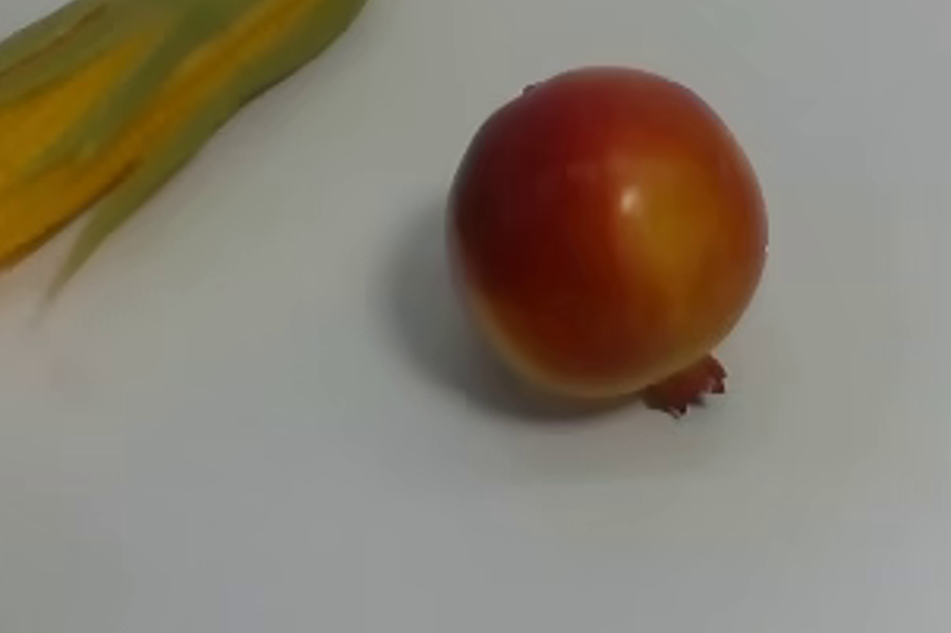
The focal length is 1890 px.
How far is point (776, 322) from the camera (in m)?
0.493
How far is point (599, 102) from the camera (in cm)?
43.3
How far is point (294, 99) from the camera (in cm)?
54.3
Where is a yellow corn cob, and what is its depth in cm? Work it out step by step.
Pixel: (96, 99)
Endpoints: (76, 4), (179, 166)
Size in pixels = √((179 - 76)² + (166 - 4)²) = 192 px
Real size ≈ 4.9 cm
Depth = focal length × real size / size in pixels = 1890 × 4.9 / 192 = 48.2 cm
